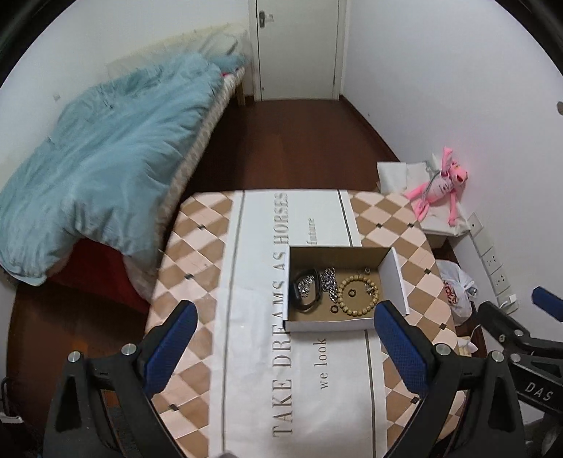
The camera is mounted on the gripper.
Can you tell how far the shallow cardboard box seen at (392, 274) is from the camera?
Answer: 12.7 in
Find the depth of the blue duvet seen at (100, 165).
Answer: 14.6 in
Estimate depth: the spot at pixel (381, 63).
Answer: 45.6 in
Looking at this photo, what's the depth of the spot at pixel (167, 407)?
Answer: 9.1 in
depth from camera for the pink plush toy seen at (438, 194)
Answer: 31.0 in
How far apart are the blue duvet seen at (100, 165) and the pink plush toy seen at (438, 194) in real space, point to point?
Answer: 45.7 in
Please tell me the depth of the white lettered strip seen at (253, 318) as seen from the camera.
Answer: 13.3 in
